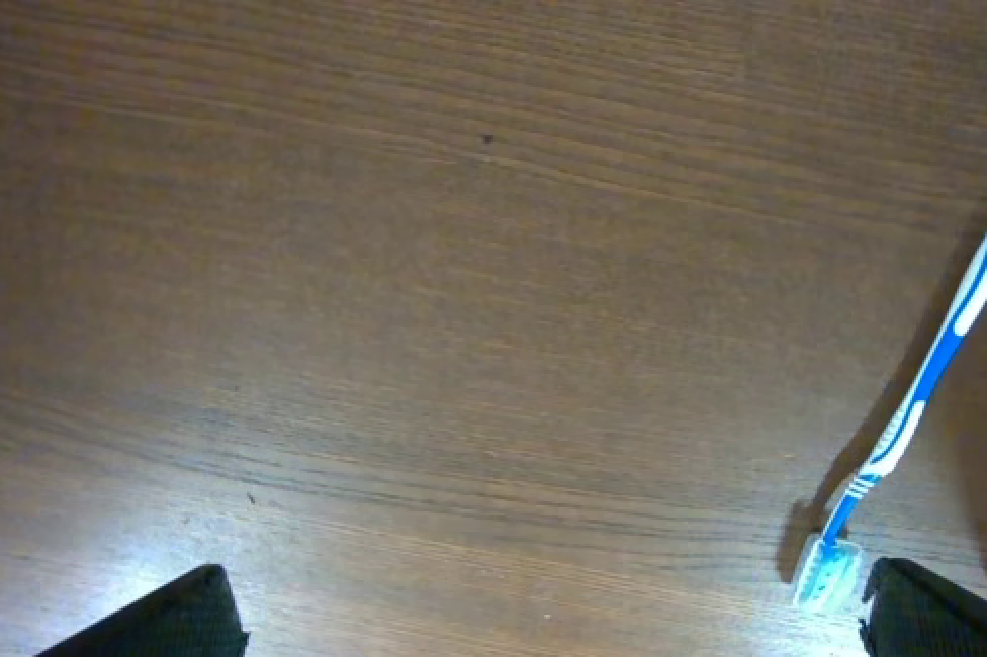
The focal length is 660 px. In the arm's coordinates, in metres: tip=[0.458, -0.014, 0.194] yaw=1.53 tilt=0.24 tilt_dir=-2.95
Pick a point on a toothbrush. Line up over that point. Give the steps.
Toothbrush: at (826, 579)
Going straight down, the gripper lands at: (584, 341)
Error right in the picture ≈ 0.113 m
Error up in the picture ≈ -0.107 m
Picture right, in the arm's axes = (cos(yaw), sin(yaw)) = (cos(1.53), sin(1.53)) = (0.041, 0.999)
Picture up, in the arm's axes = (-sin(yaw), cos(yaw)) = (-0.999, 0.041)
Move = error right * picture right + error up * picture up = 0.113 * (0.041, 0.999) + (-0.107) * (-0.999, 0.041) = (0.112, 0.108) m
New position = tip + move = (0.458, -0.014) + (0.112, 0.108) = (0.570, 0.094) m
Length of the move = sqrt(0.112^2 + 0.108^2) = 0.156 m
Already lined up (within 0.02 m)? 0.156 >= 0.02, so no
